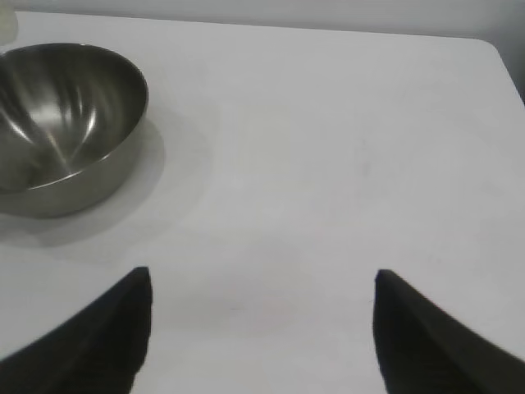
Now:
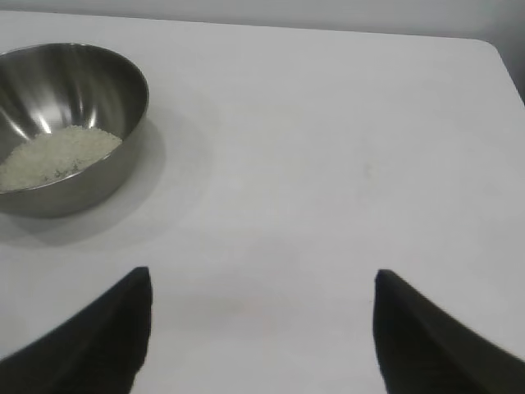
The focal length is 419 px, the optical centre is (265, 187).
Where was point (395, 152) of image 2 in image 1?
[395, 151]
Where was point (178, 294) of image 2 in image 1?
[177, 294]
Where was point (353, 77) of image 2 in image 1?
[353, 77]
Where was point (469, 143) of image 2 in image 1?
[469, 142]
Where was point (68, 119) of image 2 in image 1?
[68, 120]
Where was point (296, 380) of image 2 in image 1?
[295, 379]
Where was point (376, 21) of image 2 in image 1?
[375, 21]
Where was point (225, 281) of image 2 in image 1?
[225, 280]
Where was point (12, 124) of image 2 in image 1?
[12, 124]
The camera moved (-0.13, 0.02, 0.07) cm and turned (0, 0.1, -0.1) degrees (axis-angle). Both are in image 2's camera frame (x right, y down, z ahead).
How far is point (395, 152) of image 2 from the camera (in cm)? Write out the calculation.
Match in image 1: (395, 151)
Lens distortion: small
Without the rotation = (395, 151) rotated by (0, -0.1, 0.1) degrees = (394, 151)
Shift in x = 394 - 395 = -1 px, too small to triangulate
Depth by eye ~ 47.1 cm
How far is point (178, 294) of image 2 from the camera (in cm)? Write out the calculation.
Match in image 1: (177, 294)
Lens distortion: small
Without the rotation = (177, 294) rotated by (0, -0.1, 0.1) degrees = (176, 294)
Shift in x = 176 - 178 = -2 px, too small to triangulate
Depth by eye ~ 35.5 cm
